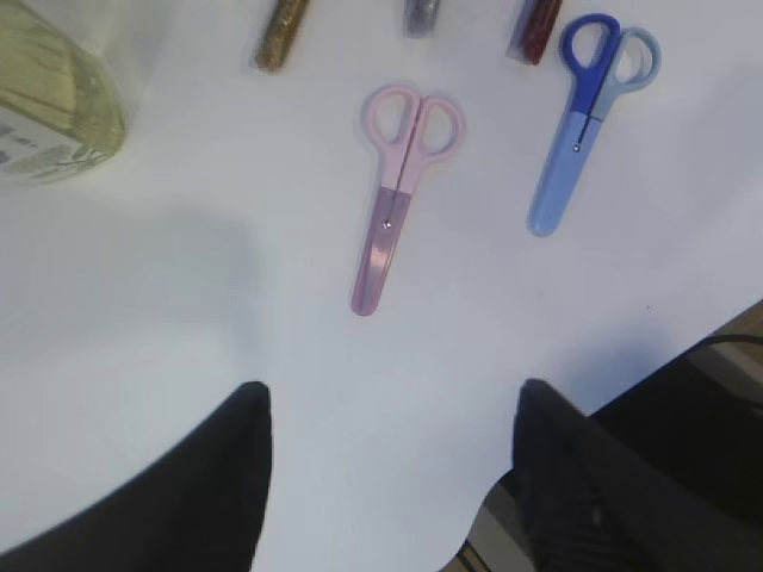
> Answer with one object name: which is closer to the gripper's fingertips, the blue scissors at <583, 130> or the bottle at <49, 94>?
the bottle
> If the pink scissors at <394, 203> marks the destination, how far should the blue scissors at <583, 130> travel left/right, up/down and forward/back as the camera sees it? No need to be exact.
4 in left, 2 in down and 0 in back
